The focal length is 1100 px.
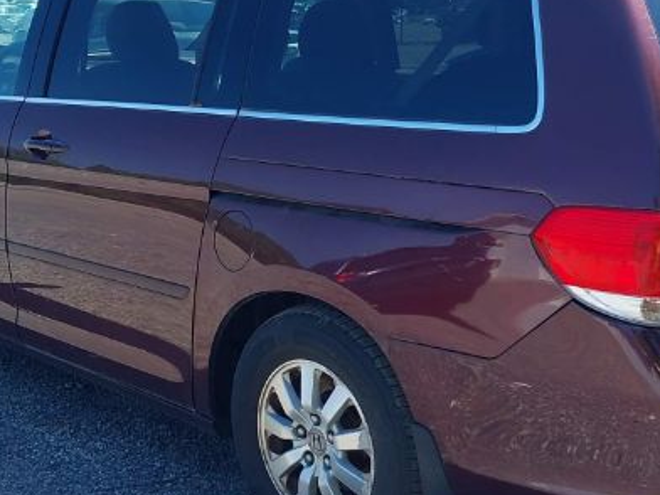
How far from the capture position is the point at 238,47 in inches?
137

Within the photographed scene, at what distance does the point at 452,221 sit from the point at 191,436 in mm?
1974

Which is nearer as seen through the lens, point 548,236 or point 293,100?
point 548,236

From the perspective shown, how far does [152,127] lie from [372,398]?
125 centimetres

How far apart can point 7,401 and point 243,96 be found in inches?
78.8

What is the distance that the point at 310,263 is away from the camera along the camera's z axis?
3.06 meters

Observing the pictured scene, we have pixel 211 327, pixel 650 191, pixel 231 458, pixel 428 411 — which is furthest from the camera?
pixel 231 458

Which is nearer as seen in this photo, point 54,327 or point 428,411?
point 428,411

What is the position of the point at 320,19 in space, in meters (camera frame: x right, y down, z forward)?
(-0.03, -0.69, 3.30)

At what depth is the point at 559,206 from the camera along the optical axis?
254cm

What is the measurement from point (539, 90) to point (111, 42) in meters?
1.89

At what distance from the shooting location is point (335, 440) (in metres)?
3.16

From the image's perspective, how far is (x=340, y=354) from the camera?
304cm

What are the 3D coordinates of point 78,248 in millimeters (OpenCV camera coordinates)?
(-896, 1, 3969)

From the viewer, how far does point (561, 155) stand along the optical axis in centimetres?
257

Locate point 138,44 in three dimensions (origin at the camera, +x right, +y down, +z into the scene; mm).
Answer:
(-672, -716, 3890)

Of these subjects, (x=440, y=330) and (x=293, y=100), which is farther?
(x=293, y=100)

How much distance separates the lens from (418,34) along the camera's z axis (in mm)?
3044

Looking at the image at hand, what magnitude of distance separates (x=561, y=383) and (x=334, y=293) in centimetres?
71

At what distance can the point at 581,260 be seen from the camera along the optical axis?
251 centimetres

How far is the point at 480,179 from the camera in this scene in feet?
8.82

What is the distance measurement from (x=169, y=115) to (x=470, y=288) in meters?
1.38

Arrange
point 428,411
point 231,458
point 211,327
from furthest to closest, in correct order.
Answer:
point 231,458 > point 211,327 > point 428,411
